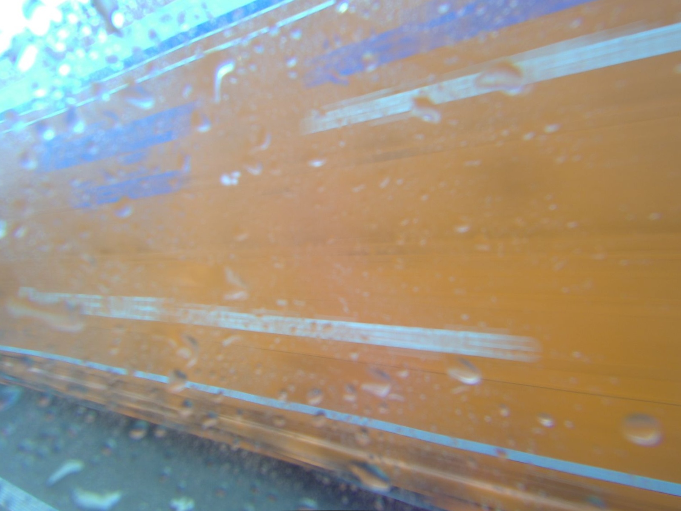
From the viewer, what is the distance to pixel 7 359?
460cm

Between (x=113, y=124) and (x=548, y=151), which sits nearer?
(x=548, y=151)

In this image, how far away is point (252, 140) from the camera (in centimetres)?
297

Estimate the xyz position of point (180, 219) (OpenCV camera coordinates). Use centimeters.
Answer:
(-130, -28, 336)

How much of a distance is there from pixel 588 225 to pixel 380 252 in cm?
104

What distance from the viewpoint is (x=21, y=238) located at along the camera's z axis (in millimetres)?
4644

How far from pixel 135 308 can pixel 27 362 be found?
1933mm

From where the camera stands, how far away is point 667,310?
5.71ft

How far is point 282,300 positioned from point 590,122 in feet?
6.31

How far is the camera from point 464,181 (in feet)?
7.25

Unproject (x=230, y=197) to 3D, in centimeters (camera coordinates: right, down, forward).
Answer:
(-82, -41, 308)

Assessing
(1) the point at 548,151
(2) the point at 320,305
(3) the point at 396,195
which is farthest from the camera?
(2) the point at 320,305

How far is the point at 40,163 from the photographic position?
14.4ft

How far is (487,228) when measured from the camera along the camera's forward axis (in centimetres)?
214

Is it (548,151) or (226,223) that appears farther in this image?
(226,223)

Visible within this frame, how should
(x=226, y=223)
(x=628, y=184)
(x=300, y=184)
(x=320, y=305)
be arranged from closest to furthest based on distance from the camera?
(x=628, y=184), (x=320, y=305), (x=300, y=184), (x=226, y=223)

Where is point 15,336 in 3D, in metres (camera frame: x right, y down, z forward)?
(-3.86, 0.92, 4.85)

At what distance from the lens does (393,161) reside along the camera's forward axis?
2.40 metres

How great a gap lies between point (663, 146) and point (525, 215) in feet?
1.90

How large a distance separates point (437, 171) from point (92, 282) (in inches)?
136

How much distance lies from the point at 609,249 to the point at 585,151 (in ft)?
1.45

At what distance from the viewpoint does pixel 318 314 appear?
2663 mm

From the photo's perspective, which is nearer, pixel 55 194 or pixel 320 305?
pixel 320 305
